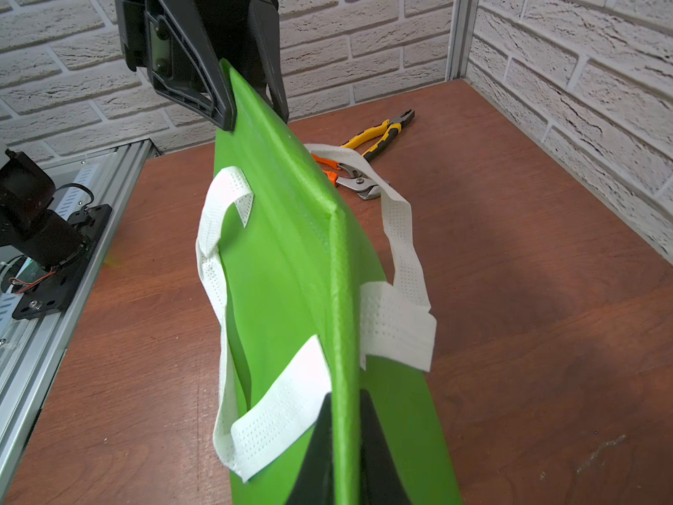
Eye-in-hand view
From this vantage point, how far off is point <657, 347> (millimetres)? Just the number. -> 246
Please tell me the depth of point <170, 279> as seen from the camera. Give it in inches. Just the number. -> 15.8
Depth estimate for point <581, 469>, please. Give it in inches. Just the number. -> 8.3
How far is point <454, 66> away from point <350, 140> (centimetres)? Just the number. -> 32.9
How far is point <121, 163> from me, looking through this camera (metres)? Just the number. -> 0.601
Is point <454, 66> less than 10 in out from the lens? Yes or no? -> no
